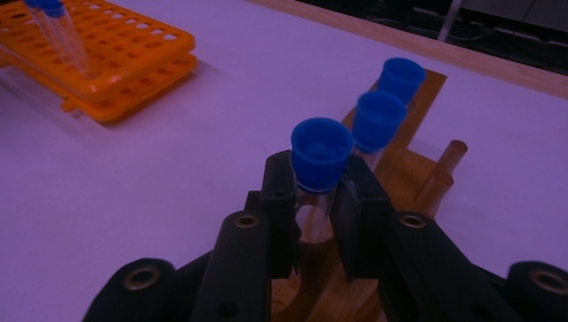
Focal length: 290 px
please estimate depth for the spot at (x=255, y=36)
397 millimeters
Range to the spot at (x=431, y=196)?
149 millimeters
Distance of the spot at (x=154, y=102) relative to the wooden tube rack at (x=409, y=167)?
252 millimeters
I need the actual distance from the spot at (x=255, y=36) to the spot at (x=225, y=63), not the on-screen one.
75 millimeters
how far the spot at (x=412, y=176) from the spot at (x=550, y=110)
201 millimeters
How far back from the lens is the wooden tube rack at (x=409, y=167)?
222 millimeters
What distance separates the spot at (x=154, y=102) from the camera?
302 millimeters
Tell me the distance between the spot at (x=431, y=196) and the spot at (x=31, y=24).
421 millimeters
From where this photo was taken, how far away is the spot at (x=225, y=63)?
352 millimeters
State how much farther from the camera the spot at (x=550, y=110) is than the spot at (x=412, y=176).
76 millimeters
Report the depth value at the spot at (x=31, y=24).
315 millimeters
